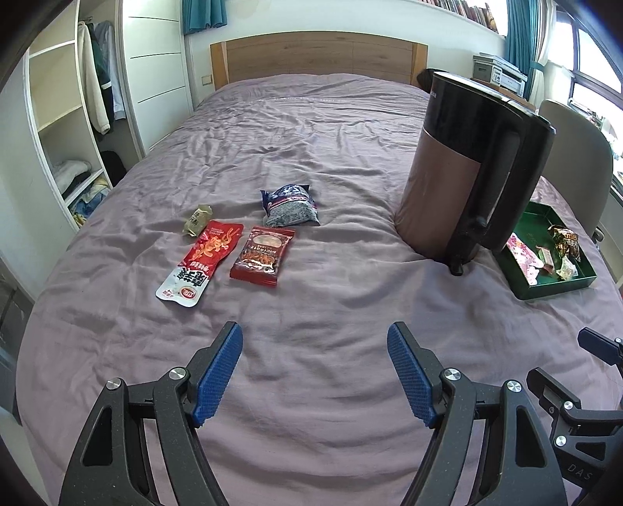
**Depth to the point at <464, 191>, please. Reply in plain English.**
Approximately 22 centimeters.

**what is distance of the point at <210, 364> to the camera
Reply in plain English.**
The camera is 8 centimeters from the point at <210, 364>.

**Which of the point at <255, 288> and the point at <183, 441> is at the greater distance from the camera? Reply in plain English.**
It's the point at <255, 288>.

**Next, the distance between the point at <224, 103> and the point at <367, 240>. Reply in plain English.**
123 centimeters or so.

